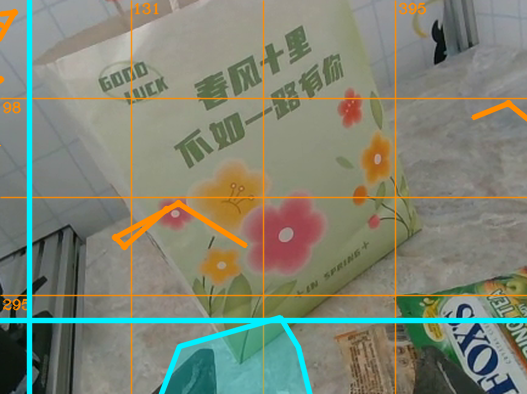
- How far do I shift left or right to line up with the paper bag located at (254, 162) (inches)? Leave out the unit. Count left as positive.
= +1.6
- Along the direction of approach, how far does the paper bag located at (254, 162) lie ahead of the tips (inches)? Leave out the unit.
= 8.8
